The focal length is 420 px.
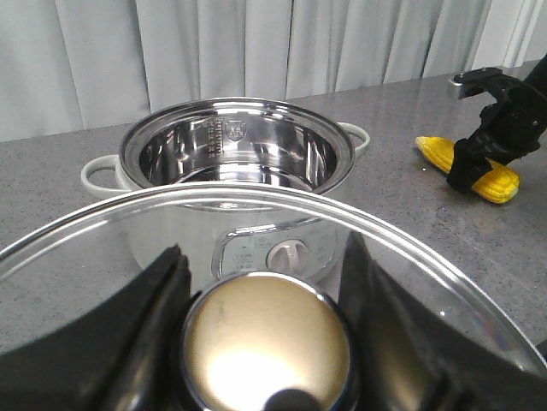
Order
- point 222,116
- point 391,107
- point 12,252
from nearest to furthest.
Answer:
1. point 12,252
2. point 222,116
3. point 391,107

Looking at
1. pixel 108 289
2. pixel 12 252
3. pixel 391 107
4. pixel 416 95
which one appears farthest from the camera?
pixel 416 95

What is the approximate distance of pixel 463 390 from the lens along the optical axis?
0.064 metres

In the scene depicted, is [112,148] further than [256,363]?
Yes

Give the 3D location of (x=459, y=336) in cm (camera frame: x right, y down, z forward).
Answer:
(3.4, 2.7, 7.7)

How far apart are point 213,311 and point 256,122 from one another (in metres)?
0.446

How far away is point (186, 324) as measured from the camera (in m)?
0.093

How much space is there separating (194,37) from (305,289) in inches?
28.12

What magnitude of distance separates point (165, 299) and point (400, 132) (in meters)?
0.745

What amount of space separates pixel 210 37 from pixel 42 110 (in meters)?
0.304

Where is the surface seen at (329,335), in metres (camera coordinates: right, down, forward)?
(0.012, 0.033, 0.093)

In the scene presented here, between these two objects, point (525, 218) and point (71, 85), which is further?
point (71, 85)

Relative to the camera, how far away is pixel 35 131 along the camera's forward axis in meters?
0.700

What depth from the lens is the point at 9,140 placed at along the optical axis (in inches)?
26.99

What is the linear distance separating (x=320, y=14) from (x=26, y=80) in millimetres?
532

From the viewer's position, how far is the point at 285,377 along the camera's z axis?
85mm

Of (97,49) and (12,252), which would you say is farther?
(97,49)

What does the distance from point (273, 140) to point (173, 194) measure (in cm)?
34.5

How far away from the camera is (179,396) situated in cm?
8.5

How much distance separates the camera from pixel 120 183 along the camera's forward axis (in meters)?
0.389

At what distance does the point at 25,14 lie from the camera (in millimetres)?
600

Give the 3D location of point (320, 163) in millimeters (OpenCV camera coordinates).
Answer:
(52, -26, 474)

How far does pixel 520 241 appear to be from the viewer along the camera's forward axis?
0.525 metres
